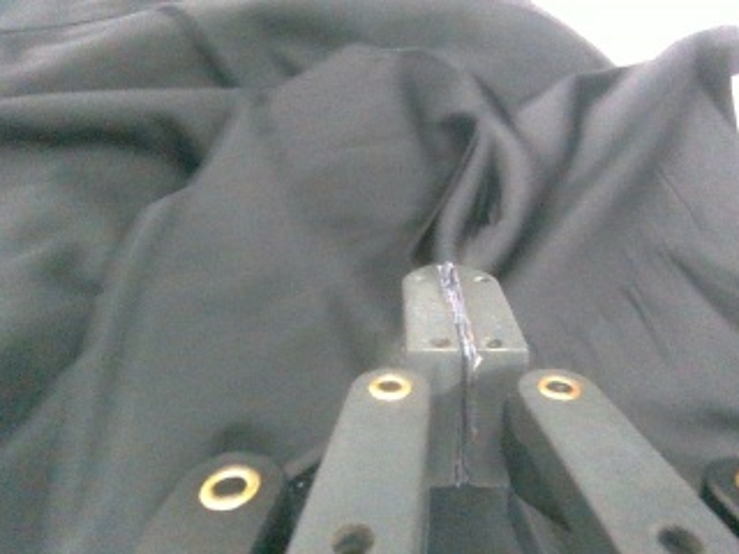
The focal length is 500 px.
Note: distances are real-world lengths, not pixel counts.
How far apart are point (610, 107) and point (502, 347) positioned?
0.21 m

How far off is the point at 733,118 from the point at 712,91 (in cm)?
1.8

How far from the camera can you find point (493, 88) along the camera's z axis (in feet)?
0.81

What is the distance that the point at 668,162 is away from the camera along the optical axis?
9.36 inches

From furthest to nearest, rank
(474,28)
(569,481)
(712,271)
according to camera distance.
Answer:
(474,28) > (712,271) > (569,481)

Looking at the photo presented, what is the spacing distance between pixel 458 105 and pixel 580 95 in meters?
0.07

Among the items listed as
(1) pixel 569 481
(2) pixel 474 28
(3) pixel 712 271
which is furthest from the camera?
(2) pixel 474 28

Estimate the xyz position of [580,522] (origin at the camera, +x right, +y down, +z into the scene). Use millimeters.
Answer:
(23, 27, 54)

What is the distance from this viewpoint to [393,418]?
6.7 cm

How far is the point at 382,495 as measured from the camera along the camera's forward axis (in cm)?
5.4

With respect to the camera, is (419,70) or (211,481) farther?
(419,70)

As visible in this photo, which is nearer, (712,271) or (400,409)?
(400,409)

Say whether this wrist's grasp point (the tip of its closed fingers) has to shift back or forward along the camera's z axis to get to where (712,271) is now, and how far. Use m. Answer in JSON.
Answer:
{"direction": "forward", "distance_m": 0.099}

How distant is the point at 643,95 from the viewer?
0.790ft

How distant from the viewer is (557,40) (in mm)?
274

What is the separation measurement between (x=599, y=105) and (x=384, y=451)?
9.49 inches

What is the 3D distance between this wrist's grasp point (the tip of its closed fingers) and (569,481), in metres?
0.06

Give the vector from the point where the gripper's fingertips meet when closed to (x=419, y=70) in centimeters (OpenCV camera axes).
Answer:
(0.7, -10.2, 11.6)

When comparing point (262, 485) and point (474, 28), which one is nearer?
point (262, 485)

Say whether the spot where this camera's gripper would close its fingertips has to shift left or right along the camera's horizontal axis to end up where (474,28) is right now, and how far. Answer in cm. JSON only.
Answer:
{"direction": "right", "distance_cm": 3.9}

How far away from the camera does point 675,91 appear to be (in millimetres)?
243

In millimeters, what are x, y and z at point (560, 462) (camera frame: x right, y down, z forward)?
(23, 23, 59)

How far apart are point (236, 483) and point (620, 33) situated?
0.34m

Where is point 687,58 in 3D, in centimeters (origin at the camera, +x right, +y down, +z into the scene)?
(16.2, -11.1, 24.5)

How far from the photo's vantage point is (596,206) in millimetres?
214

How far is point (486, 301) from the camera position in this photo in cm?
9.6
